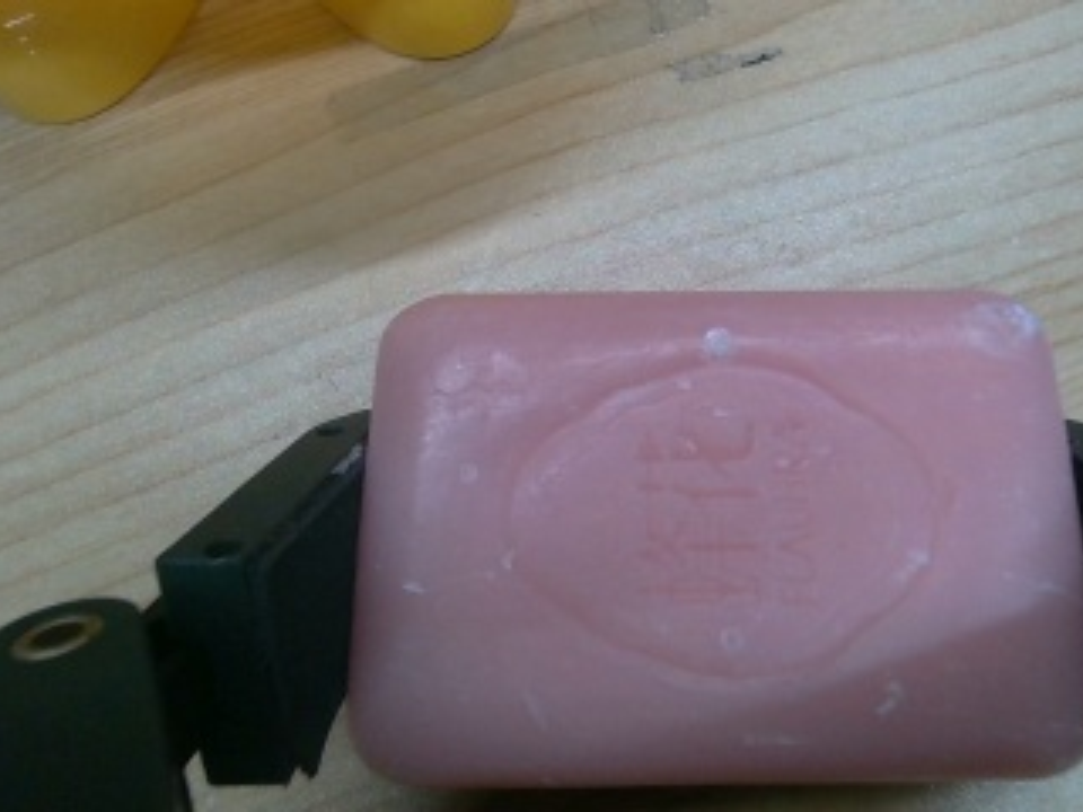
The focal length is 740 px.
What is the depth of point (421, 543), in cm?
7.2
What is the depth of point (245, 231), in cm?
11.4
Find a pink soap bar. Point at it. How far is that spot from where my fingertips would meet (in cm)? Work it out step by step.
Where the fingertips would meet: pixel (695, 455), depth ≈ 11.4 cm
Pink soap bar: pixel (725, 559), depth ≈ 7.1 cm
Ahead = object depth - fingertip depth = 7.1 - 11.4 = -4.3 cm
Right of the fingertips ≈ -0.1 cm
Down from the fingertips ≈ 0.7 cm
Total distance = √(ahead² + right² + down²) = √((-4.3)² + (-0.1)² + 0.7²) = 4.4 cm
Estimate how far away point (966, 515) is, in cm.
7.2
